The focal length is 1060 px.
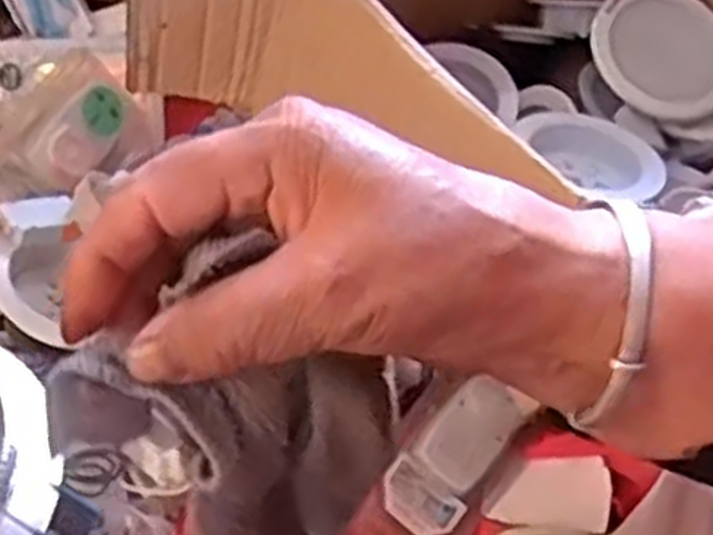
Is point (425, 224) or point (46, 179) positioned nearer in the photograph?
point (425, 224)

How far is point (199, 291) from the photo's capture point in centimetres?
26.2

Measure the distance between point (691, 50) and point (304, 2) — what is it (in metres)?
0.41

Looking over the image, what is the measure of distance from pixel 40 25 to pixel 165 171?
940 mm

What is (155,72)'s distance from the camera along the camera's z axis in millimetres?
835

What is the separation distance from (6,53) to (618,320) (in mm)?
951

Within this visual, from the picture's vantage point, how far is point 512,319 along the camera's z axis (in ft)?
0.87

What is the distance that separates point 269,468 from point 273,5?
0.56 meters

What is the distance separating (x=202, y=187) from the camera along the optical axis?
0.26 meters

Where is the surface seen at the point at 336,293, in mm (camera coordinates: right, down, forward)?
(-5, 6, 251)

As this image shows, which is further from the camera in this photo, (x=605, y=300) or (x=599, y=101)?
(x=599, y=101)

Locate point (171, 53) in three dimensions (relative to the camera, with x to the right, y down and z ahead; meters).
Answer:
(-0.143, -0.166, 0.823)

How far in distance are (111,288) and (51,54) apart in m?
0.85

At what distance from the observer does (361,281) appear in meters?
0.25

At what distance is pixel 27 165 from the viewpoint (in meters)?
0.89

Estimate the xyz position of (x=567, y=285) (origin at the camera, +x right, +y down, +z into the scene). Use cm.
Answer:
(5.3, 0.5, 26.6)

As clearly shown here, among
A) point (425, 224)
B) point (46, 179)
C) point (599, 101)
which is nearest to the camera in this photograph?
point (425, 224)

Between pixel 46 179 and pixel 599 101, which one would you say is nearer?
pixel 46 179

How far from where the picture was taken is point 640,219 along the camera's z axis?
285 millimetres

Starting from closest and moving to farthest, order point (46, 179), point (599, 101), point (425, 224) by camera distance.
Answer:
point (425, 224), point (46, 179), point (599, 101)

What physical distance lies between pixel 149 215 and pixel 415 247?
68 mm

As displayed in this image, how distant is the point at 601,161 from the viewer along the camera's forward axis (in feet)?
3.10

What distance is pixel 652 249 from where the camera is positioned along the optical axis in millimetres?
279
